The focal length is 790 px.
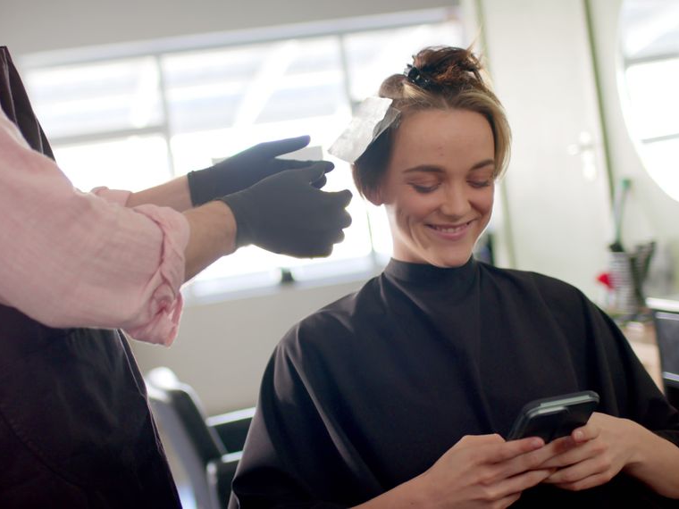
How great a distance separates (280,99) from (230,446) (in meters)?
3.25

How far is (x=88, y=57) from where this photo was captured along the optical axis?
5.42 metres

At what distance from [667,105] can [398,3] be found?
116 inches

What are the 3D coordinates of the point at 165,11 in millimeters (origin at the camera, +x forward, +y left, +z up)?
(5324, 1172, 1641)

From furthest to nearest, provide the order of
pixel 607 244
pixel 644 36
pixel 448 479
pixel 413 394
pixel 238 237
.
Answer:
pixel 607 244, pixel 644 36, pixel 413 394, pixel 448 479, pixel 238 237

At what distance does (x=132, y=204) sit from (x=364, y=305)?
1.80 feet

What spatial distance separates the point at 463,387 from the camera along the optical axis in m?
1.48

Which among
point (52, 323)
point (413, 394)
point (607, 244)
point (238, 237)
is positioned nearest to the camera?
point (52, 323)

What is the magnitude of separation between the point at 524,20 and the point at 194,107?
243cm

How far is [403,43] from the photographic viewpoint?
19.9 ft

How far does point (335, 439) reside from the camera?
55.4 inches

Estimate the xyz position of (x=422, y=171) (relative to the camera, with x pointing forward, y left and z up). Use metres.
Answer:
(1.54, -0.16, 0.16)

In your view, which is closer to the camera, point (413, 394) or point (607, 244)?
point (413, 394)

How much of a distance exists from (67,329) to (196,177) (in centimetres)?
39

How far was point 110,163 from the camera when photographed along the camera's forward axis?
562 centimetres

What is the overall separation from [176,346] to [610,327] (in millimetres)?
4158

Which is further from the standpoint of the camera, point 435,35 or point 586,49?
point 435,35

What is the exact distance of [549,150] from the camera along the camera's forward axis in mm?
4456

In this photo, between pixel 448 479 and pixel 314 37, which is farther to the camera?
pixel 314 37

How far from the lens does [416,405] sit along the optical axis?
144cm

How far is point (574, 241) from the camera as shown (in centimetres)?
435

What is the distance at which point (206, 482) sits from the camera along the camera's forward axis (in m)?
2.60

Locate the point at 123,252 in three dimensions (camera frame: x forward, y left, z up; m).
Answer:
(0.83, 0.23, 0.00)
